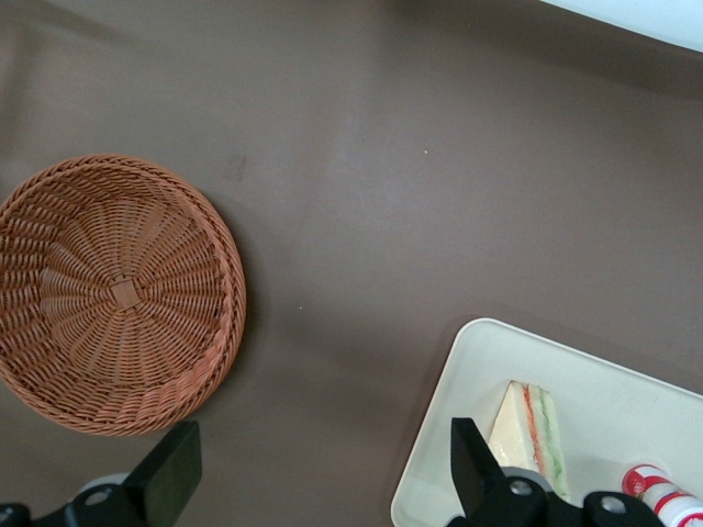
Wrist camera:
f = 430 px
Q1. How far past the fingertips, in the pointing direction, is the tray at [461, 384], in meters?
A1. About 0.294m along the axis.

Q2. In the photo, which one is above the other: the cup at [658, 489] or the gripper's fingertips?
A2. In the photo, the gripper's fingertips are above the cup at [658, 489].

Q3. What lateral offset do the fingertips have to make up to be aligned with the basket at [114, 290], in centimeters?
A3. Looks like 26.2cm left.

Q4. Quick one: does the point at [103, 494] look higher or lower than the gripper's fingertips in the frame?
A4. In the frame, the point at [103, 494] appears lower than the gripper's fingertips.

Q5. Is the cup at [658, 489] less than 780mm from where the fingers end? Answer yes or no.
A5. Yes

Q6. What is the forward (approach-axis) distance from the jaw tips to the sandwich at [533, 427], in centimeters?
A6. About 24.4cm, forward only.

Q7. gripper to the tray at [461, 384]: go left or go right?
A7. It's right for the tray at [461, 384].

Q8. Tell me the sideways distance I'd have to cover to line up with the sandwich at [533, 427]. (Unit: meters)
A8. 0.194m right, more or less.

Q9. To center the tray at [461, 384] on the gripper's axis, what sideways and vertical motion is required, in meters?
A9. Shift 0.133m right and 0.126m down.

